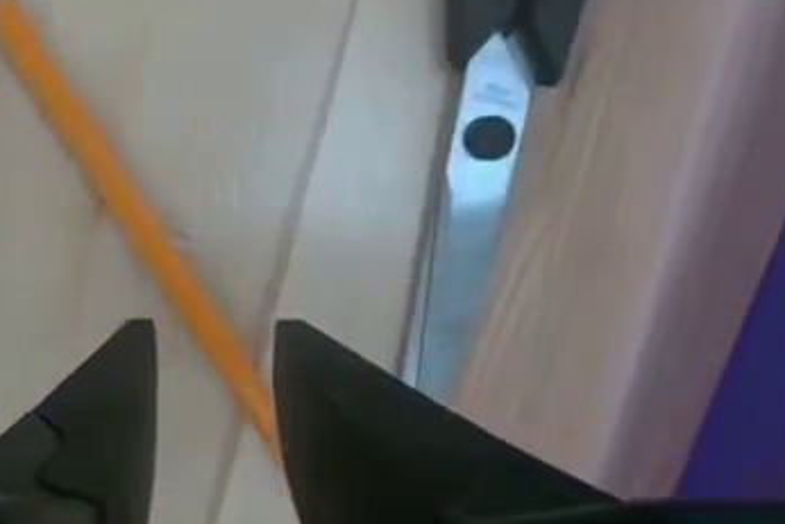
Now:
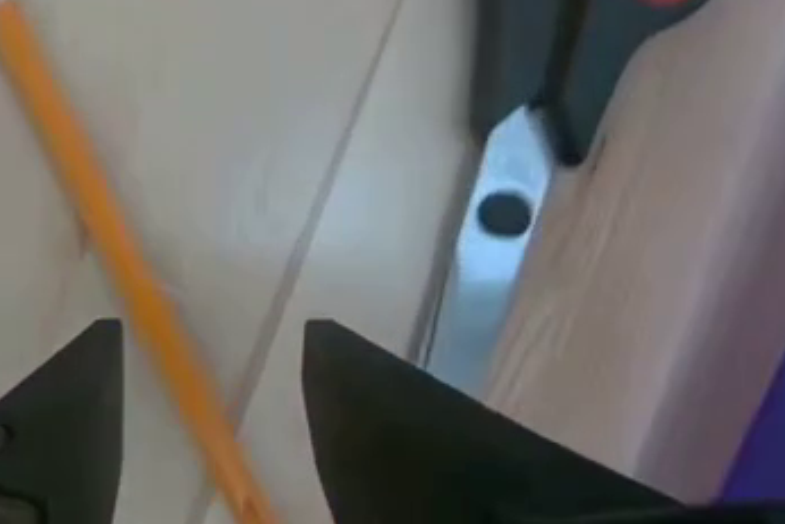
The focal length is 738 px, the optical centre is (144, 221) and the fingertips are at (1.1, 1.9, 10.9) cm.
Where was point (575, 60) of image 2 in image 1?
out of view
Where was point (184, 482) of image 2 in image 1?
[217, 418]
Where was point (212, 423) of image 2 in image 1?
[234, 361]
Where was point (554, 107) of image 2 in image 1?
[528, 30]
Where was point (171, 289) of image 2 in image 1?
[185, 244]
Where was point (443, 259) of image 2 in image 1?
[434, 191]
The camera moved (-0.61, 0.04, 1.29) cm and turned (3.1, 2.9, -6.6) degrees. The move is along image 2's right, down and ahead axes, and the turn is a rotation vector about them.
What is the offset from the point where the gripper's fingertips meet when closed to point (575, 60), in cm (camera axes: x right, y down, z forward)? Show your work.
Match in image 1: out of view, so can't triangulate
Depth ≈ 15.2 cm
Right of the camera = (x - centre x) * depth / focal length = (575 - 144) * 15.2 / 738 = 8.9 cm
Down from the camera = (y - centre y) * depth / focal length = (60 - 221) * 15.2 / 738 = -3.3 cm
From the fingertips = (right, down, depth) - fingertips = (8.9, -3.3, 15.2) - (1.1, 1.9, 10.9) = (7.8, -5.2, 4.3) cm
Between the fingers? no
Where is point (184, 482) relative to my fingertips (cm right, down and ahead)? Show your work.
Match in image 1: (217, 418)
Lens distortion: small
With the camera's turn undone = (217, 418) rotated by (-3.1, -2.9, 6.6) degrees = (155, 466)
Parallax in x = 155 - 184 = -29 px
Pixels from centre = 155 - 144 = 11 px
Depth = (focal length * move right - pixels from centre * move ahead) / parallax = (738 * (-0.61) - 11 * 1.29) / (-29) = (-450.18 - 14.19) / (-29) = -464.37 / (-29) = 16.0 cm
Right of the camera = (x - centre x) * depth / focal length = (184 - 144) * 16.0 / 738 = 0.9 cm
Down from the camera = (y - centre y) * depth / focal length = (482 - 221) * 16.0 / 738 = 5.7 cm
From the fingertips = (right, down, depth) - fingertips = (0.9, 5.7, 16.0) - (1.1, 1.9, 10.9) = (-0.2, 3.8, 5.1) cm
Between the fingers? no
